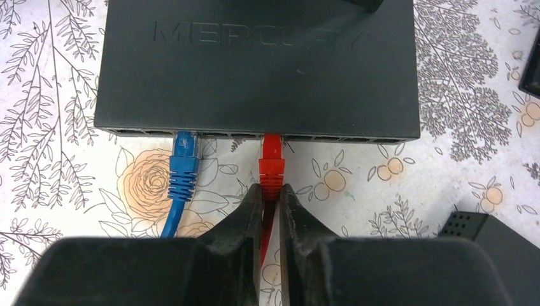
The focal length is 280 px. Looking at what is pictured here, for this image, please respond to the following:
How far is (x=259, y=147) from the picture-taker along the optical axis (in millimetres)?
156

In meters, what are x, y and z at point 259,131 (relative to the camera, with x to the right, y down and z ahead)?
(-0.006, -0.012, 0.132)

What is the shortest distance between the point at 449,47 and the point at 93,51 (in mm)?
215

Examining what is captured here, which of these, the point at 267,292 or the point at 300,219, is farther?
the point at 267,292

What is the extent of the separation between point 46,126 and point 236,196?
0.370 ft

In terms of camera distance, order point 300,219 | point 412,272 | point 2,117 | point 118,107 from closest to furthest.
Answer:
point 412,272, point 300,219, point 118,107, point 2,117

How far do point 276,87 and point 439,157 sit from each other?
105mm

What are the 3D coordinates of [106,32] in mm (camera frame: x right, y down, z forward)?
(-81, -60, 133)

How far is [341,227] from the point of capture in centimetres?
15.2

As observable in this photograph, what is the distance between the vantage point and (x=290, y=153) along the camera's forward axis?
0.513 feet

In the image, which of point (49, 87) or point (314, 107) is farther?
point (49, 87)

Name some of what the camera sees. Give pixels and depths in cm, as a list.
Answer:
- red ribbed plug [272, 156]: 13.3 cm
- blue ribbed plug [183, 159]: 13.6 cm
- matte black rectangular switch [255, 70]: 13.5 cm

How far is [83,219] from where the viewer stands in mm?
146

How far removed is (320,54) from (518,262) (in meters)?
0.137

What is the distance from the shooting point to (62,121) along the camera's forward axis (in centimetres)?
15.2

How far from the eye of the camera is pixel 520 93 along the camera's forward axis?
0.168 metres

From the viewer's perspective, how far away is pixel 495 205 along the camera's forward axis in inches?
6.22

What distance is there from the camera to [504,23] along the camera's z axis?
0.174 meters
